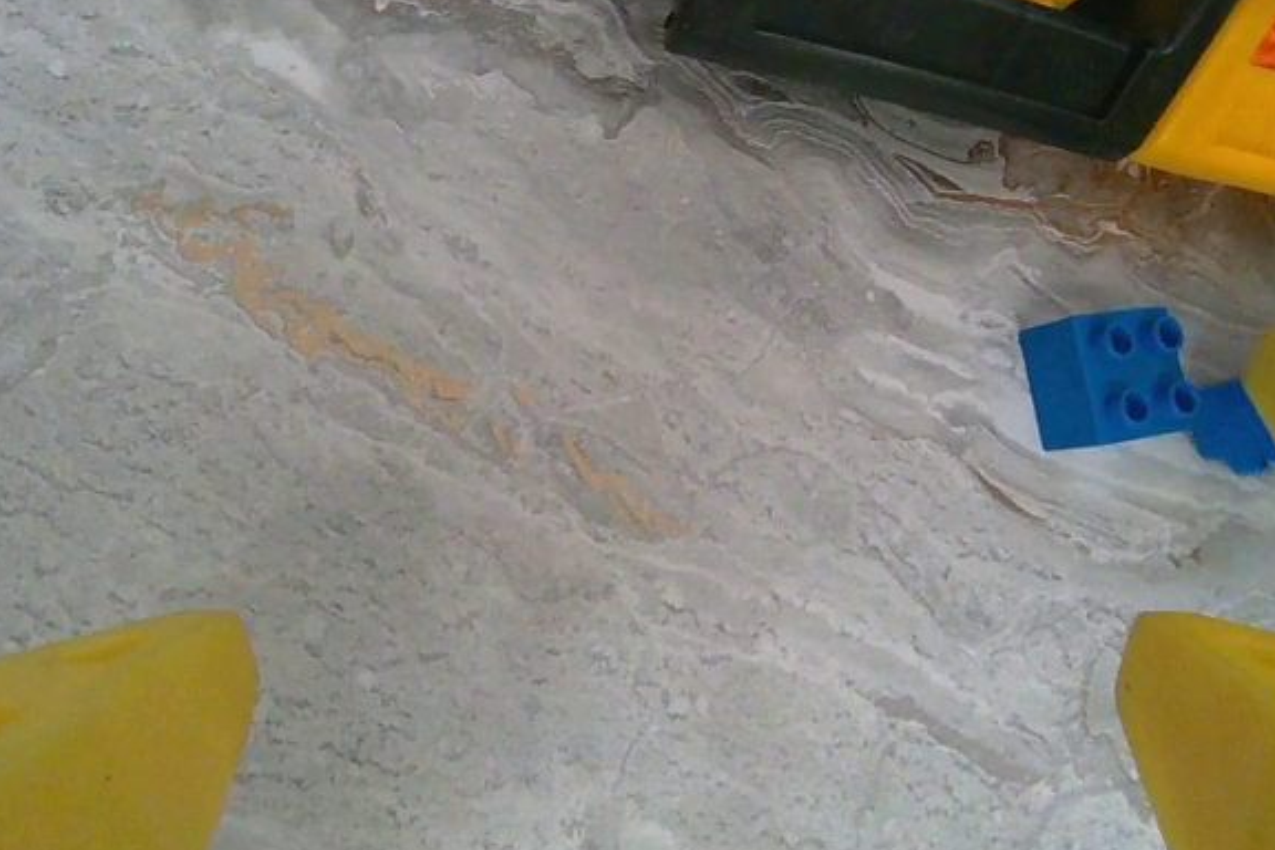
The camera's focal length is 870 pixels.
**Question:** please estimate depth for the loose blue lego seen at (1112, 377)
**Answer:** The distance from the camera to the loose blue lego seen at (1112, 377) is 0.206 m.

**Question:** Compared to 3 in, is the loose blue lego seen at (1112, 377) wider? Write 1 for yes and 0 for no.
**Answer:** 0

